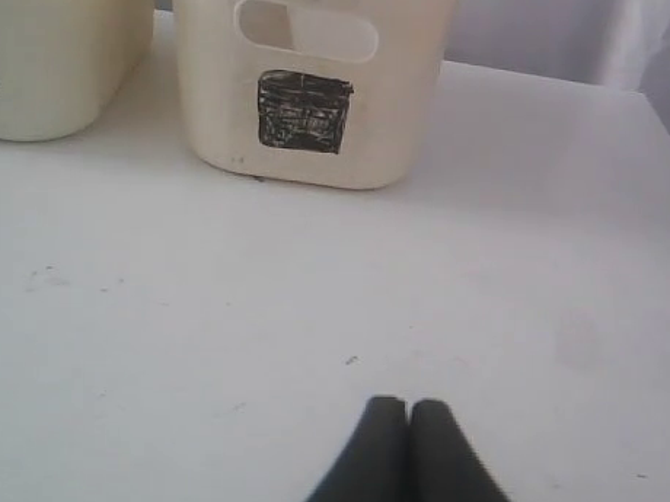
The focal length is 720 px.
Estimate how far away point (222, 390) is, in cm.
33.2
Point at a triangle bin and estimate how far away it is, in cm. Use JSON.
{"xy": [29, 37], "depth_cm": 41.6}
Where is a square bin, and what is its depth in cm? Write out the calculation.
Location: (316, 74)
Edge pixels: (178, 63), (440, 63)
Span in the image = 440 − 178 = 262 px
Physical span ≈ 15.6 cm
Distance from the camera = focal length × physical span / span in the image = 720 × 15.6 / 262 = 42.9 cm
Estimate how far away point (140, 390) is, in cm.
32.2
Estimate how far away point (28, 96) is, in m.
0.448
